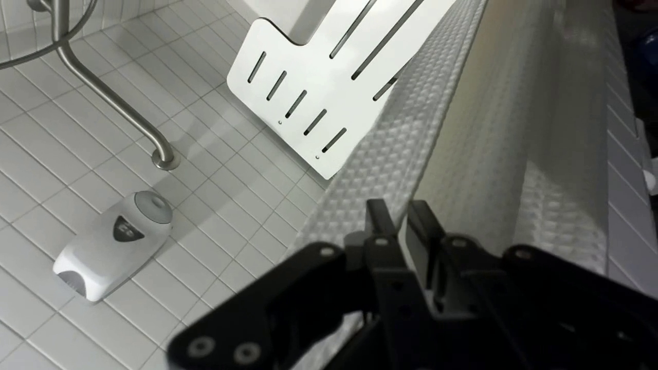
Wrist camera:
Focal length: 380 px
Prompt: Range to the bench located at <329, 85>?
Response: It's roughly 117.9 cm from the lens.

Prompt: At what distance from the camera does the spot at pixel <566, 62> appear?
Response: Around 37.2 cm.

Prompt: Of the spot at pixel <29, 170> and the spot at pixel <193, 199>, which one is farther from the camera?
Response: The spot at pixel <193, 199> is further.

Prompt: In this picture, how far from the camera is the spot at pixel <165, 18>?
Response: 139.2 cm.

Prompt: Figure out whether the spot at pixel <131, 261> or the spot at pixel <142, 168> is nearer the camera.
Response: The spot at pixel <131, 261> is closer to the camera.

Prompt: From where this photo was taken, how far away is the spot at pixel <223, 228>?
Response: 115.1 cm.

